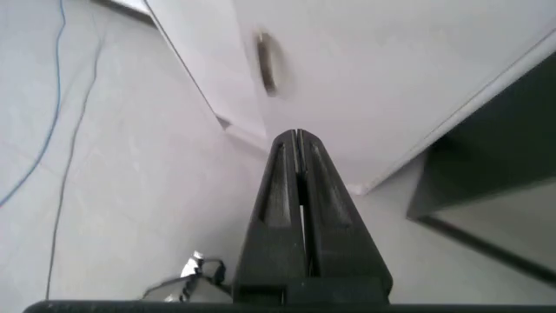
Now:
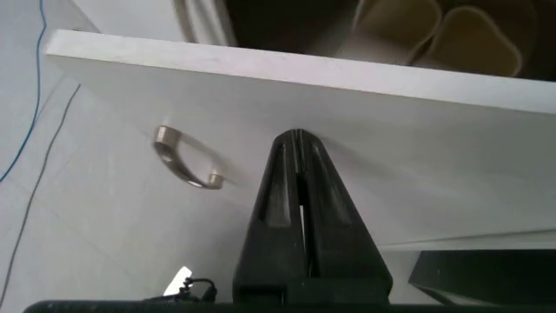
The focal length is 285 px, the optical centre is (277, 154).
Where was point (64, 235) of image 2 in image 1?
[98, 210]
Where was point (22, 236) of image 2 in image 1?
[60, 215]
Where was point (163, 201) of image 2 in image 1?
[186, 170]
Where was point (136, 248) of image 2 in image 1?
[166, 213]
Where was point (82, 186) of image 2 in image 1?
[110, 165]
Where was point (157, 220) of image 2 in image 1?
[182, 187]
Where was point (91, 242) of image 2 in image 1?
[124, 213]
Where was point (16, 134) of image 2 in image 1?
[42, 126]
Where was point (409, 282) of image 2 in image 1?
[407, 215]
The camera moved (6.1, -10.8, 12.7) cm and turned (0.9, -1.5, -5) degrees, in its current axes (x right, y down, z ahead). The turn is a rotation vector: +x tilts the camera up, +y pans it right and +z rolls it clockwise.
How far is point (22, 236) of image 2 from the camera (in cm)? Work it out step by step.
Same point in image 1: (60, 215)
Lens distortion: small
Without the rotation = (60, 215) rotated by (-0.9, 1.5, 5) degrees = (66, 200)
Shift in x = 66 - 22 = 44 px
Pixels from centre = 66 - 277 = -211 px
Depth = (focal length * move right - pixels from centre * move ahead) / shift = (285 * 6.1 - (-211) * 12.7) / 44 = (1738.5 - (-2679.7)) / 44 = 4418.2 / 44 = 100.4 cm
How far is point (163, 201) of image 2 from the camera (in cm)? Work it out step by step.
Same point in image 1: (186, 170)
Lens distortion: small
Without the rotation = (186, 170) rotated by (-0.9, 1.5, 5) degrees = (193, 167)
Shift in y = 167 - 201 = -34 px
Pixels from centre = 167 - 154 = 13 px
Depth = (focal length * move down - pixels from centre * move ahead) / shift = (285 * (-10.8) - 13 * 12.7) / (-34) = (-3078 - 165.1) / (-34) = -3243.1 / (-34) = 95.4 cm
